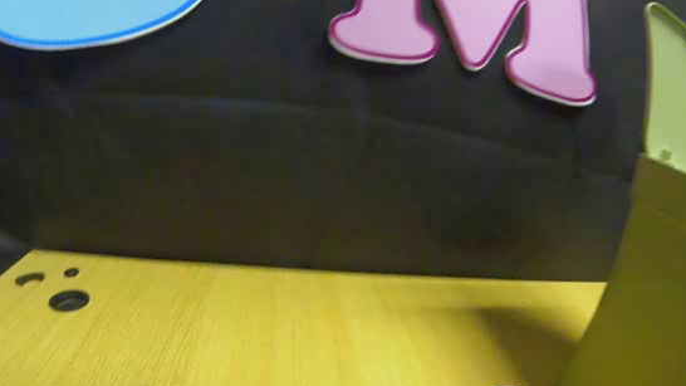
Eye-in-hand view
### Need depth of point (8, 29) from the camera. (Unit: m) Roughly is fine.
about 0.30 metres

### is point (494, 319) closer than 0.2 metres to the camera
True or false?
false

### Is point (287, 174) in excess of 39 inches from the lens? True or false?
false

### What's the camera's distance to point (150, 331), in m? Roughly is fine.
about 0.38 metres

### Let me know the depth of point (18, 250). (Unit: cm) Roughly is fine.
about 45 centimetres

